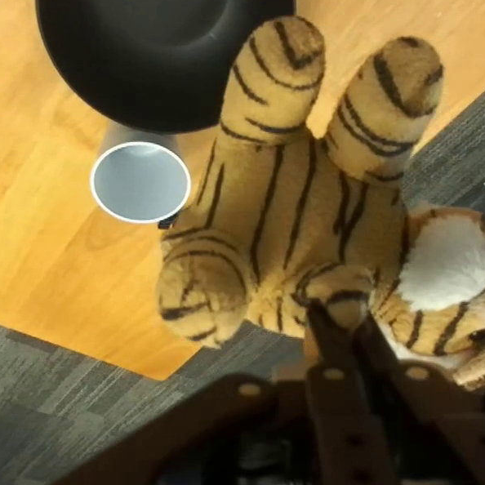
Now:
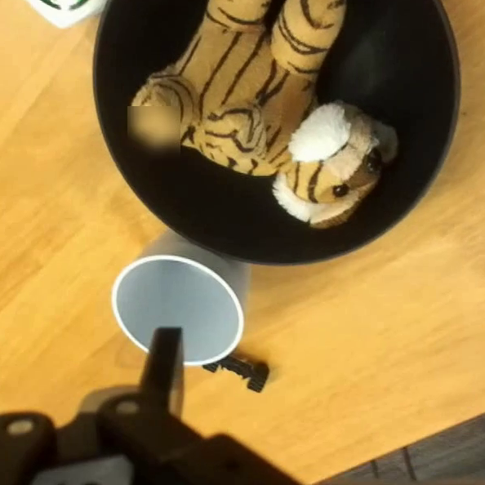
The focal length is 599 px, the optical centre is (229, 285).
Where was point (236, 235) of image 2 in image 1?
[166, 115]
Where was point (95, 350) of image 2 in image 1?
[69, 243]
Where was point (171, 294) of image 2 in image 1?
[128, 173]
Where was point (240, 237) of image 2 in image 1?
[169, 116]
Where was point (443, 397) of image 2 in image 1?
hidden
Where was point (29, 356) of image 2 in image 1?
[14, 265]
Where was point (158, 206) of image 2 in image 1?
[107, 109]
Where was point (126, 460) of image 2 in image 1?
on the gripper
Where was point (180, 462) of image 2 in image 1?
on the gripper
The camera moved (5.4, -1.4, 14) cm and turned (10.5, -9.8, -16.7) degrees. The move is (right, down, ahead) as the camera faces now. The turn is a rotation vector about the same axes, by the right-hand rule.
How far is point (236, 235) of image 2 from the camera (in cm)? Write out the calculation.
Same point in image 1: (166, 115)
Lens distortion: small
With the camera's turn undone = (166, 115) rotated by (-10.5, 9.8, 16.7) degrees = (302, 232)
Parallax in x = 302 - 236 = 66 px
Pixels from centre = 302 - 229 = 73 px
Depth = (focal length · move right - pixels from centre · move ahead) / parallax = (599 · 5.4 - 73 · 14) / 66 = (3234.6 - 1022) / 66 = 2212.6 / 66 = 33.5 cm
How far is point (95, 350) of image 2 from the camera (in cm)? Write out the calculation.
Same point in image 1: (69, 243)
Lens distortion: small
With the camera's turn undone = (69, 243) rotated by (-10.5, 9.8, 16.7) degrees = (176, 323)
Parallax in x = 176 - 95 = 81 px
Pixels from centre = 176 - 229 = -53 px
Depth = (focal length · move right - pixels from centre · move ahead) / parallax = (599 · 5.4 - (-53) · 14) / 81 = (3234.6 - (-742)) / 81 = 3976.6 / 81 = 49.1 cm
